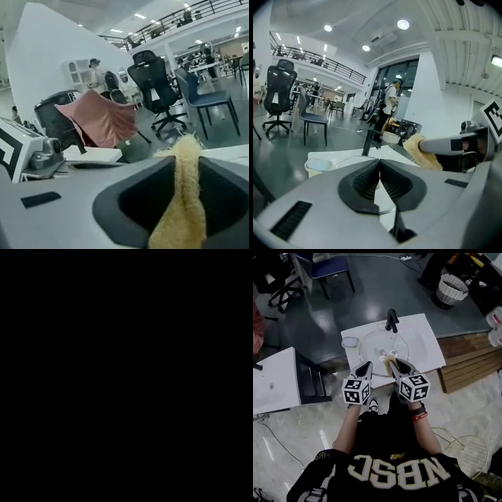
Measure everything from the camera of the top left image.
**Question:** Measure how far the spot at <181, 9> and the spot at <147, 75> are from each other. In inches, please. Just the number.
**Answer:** 194.1

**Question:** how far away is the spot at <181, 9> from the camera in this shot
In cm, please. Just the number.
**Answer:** 382.4

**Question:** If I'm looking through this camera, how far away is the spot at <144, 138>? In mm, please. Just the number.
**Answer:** 1819

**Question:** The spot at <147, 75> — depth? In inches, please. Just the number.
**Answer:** 62.7

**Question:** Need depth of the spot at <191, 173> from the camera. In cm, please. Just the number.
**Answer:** 9.7

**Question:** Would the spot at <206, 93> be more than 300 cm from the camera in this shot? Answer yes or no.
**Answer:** no

